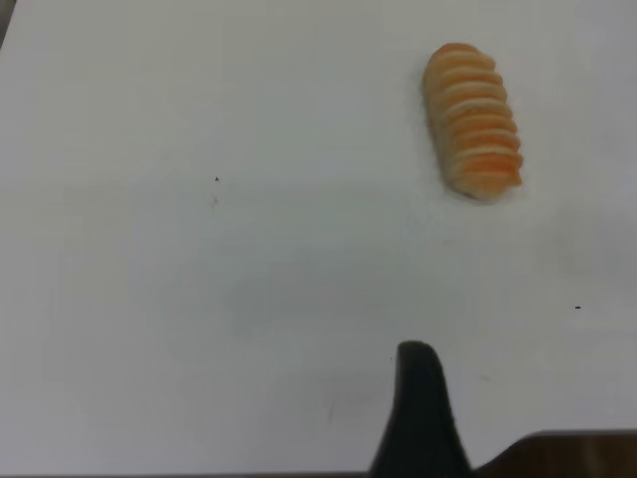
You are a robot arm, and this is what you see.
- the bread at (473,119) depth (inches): 18.9
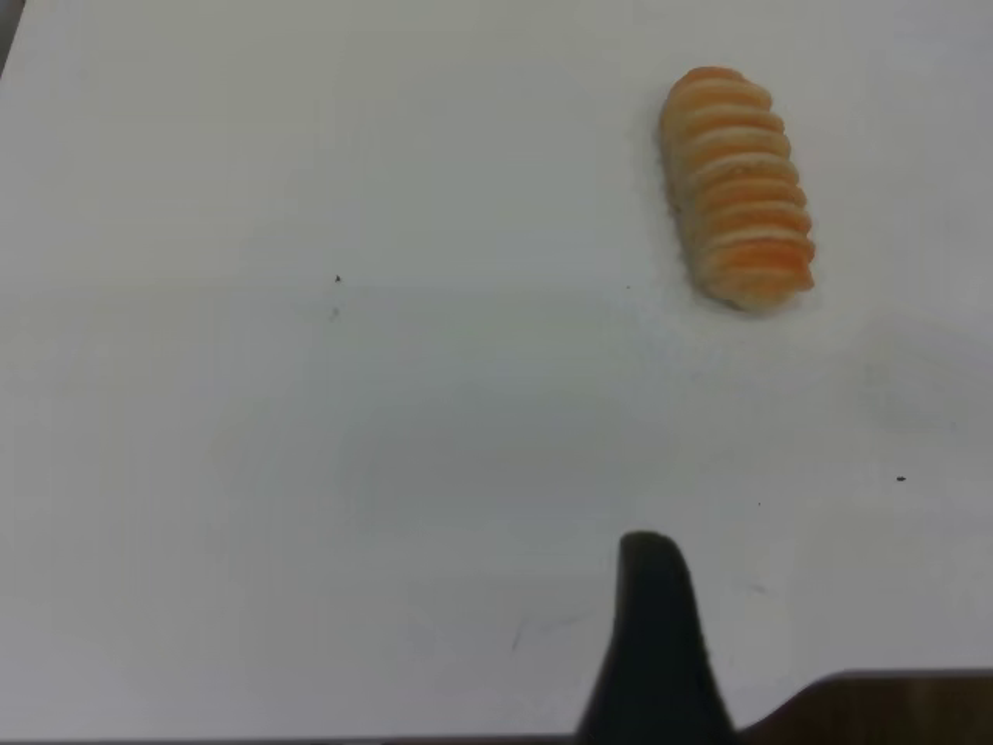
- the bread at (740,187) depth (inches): 18.9
